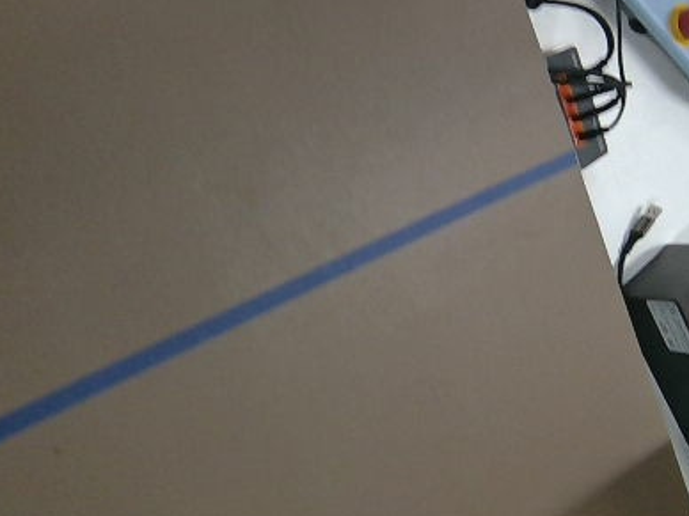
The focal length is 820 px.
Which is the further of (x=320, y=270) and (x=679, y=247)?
(x=679, y=247)

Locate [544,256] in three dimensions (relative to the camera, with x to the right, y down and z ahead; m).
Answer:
(0.125, -0.001, 0.507)

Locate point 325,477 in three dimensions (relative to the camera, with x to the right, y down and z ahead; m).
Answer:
(-0.009, 0.117, 0.443)

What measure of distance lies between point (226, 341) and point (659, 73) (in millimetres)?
471

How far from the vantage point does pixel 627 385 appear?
0.540 meters

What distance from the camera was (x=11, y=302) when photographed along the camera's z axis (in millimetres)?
376

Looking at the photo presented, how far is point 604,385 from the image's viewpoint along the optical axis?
531 mm

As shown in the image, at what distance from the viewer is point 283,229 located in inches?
16.97

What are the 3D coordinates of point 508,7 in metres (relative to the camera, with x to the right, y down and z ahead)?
(0.101, -0.155, 0.495)

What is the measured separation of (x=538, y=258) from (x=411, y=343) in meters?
0.105

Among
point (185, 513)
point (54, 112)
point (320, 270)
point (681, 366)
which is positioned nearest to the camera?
point (54, 112)

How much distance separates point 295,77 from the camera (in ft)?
1.422

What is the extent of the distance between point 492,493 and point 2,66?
350 millimetres

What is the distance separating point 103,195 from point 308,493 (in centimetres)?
18.5

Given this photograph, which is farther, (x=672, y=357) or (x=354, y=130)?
(x=672, y=357)

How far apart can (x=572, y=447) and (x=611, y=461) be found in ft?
0.119

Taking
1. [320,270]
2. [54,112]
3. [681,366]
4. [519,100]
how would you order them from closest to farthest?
[54,112]
[320,270]
[519,100]
[681,366]

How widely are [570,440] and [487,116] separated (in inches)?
8.38

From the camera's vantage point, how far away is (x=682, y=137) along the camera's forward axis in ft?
2.296

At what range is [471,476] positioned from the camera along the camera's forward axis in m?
0.485

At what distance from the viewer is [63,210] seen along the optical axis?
15.15 inches

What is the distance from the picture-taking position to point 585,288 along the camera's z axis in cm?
52.3

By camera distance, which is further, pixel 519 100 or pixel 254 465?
pixel 519 100
